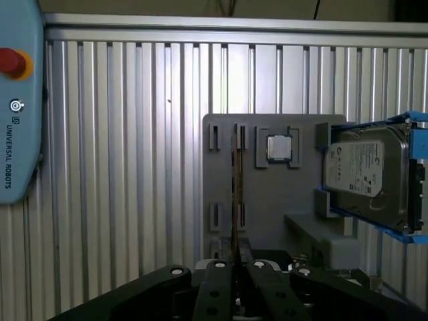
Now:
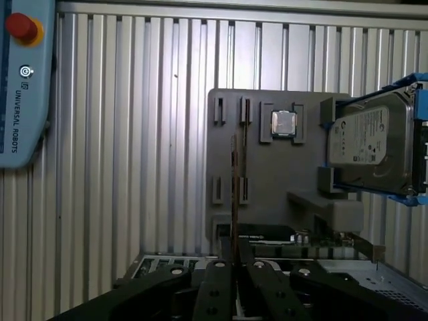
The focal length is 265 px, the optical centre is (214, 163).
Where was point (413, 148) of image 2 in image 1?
[409, 186]
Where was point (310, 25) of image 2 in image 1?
[304, 46]
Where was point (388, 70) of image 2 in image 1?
[382, 90]
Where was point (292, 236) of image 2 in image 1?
[290, 265]
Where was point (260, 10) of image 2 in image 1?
[253, 31]
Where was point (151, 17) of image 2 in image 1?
[142, 42]
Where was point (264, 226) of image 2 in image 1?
[262, 252]
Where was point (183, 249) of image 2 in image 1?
hidden
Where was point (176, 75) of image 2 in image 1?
[170, 101]
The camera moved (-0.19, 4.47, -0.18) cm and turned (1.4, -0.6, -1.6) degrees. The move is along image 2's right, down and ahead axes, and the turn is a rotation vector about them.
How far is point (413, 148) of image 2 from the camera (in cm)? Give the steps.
Match in image 1: (409, 186)
Lens distortion: small
With the camera's turn undone = (409, 186) rotated by (-1.4, 0.6, 1.6) degrees = (413, 198)
Shift in y = 198 − 148 = 50 px
Pixels from centre = 198 − 163 = 35 px
Depth = (focal length × move down − pixels from centre × move ahead) / shift = (265 × 4.47 − 35 × (-0.18)) / 50 = (1184.55 − (-6.3)) / 50 = 1190.85 / 50 = 23.8 cm
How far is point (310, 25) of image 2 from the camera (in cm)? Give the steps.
Match in image 1: (304, 46)
Lens distortion: small
With the camera's turn undone = (304, 46) rotated by (-1.4, 0.6, 1.6) degrees = (309, 56)
Shift in y = 56 − 25 = 31 px
Pixels from centre = 56 − 163 = -107 px
Depth = (focal length × move down − pixels from centre × move ahead) / shift = (265 × 4.47 − (-107) × (-0.18)) / 31 = (1184.55 − 19.26) / 31 = 1165.29 / 31 = 37.6 cm
